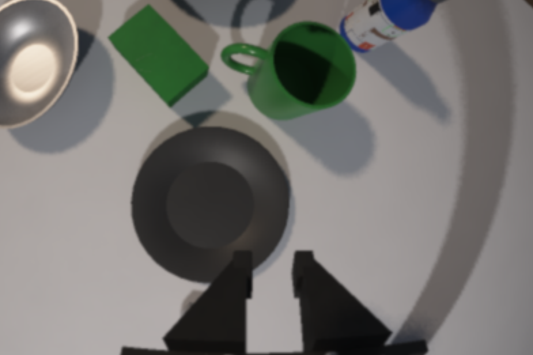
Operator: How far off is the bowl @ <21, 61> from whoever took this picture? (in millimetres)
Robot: That's 278 millimeters.
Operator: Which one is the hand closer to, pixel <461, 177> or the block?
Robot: The answer is the block.
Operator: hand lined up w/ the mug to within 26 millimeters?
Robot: no
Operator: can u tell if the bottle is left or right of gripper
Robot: Right!
